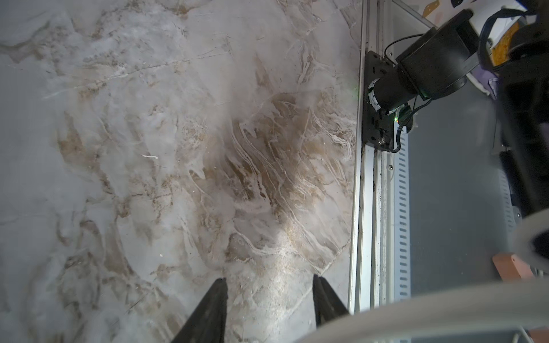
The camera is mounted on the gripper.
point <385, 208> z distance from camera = 13.8 in.
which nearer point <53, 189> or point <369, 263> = Point <53, 189>.
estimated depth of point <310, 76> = 13.7 in.
